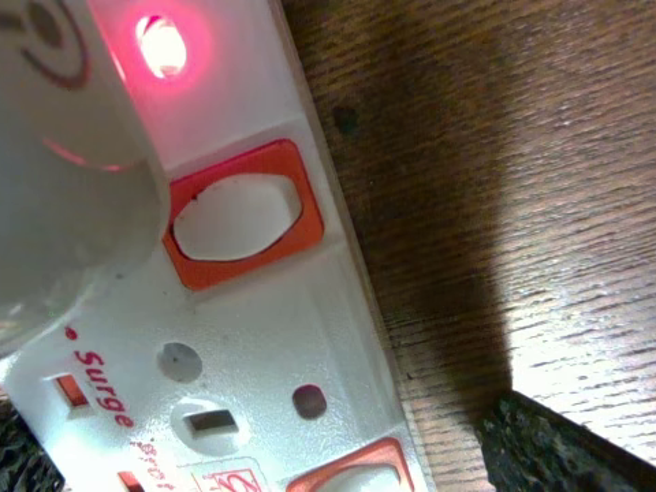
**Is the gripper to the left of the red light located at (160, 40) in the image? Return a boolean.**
false

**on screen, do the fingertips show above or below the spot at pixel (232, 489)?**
above

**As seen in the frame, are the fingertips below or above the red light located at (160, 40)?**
below

